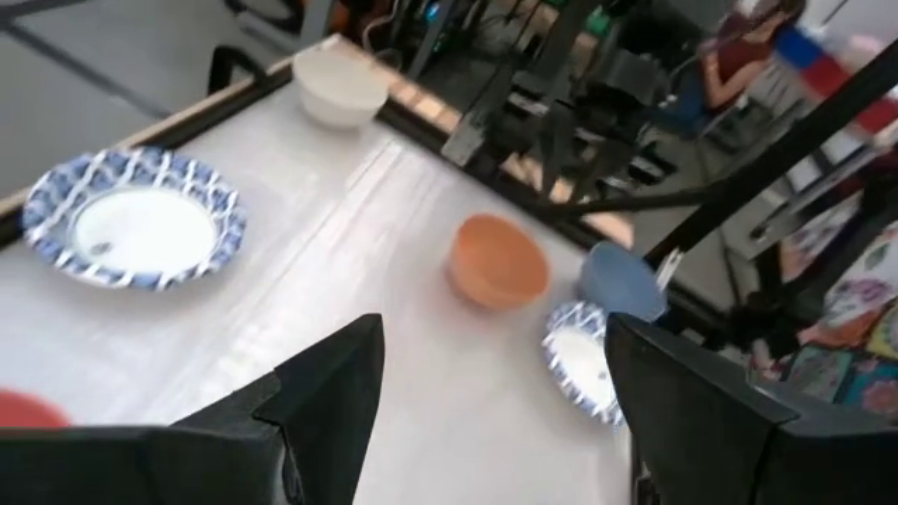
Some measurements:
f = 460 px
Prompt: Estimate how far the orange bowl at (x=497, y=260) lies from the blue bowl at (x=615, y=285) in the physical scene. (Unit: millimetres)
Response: 239

